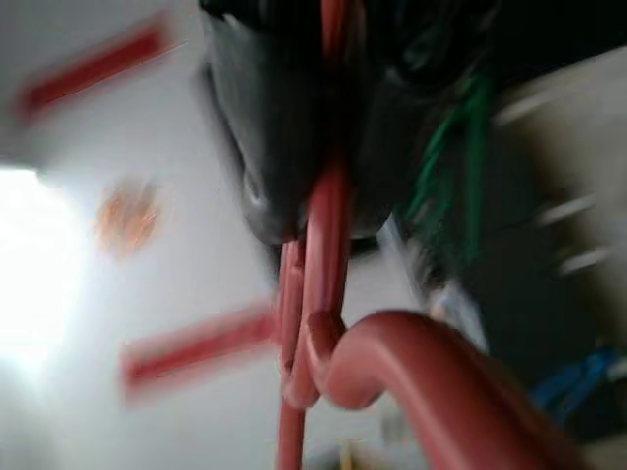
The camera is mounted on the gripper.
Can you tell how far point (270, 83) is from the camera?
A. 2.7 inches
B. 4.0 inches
A
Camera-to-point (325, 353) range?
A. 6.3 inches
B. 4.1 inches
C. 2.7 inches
C
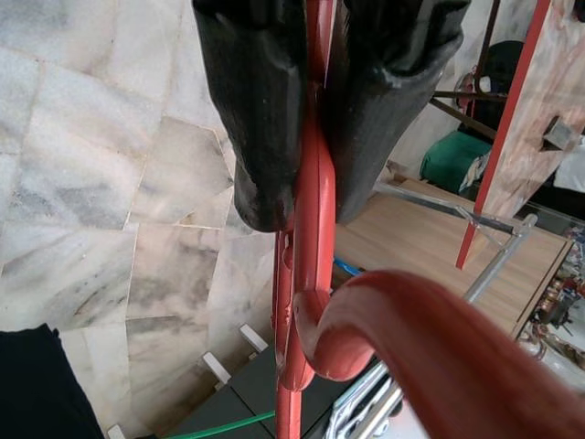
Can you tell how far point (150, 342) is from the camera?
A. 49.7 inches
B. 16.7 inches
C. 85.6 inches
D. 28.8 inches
A
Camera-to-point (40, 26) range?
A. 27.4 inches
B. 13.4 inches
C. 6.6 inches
A
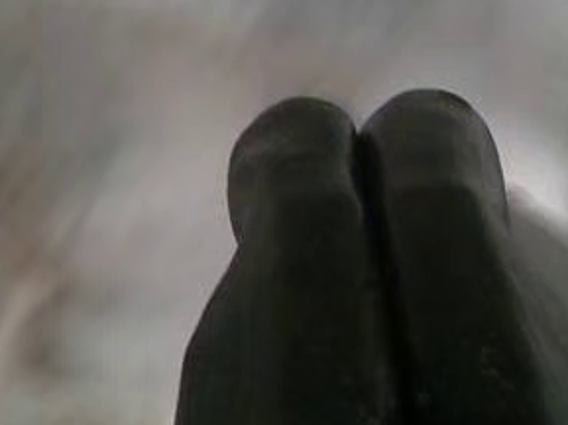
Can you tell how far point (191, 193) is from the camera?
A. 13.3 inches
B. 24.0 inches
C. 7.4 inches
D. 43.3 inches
B
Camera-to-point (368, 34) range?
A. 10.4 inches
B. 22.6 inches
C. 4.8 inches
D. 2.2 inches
B
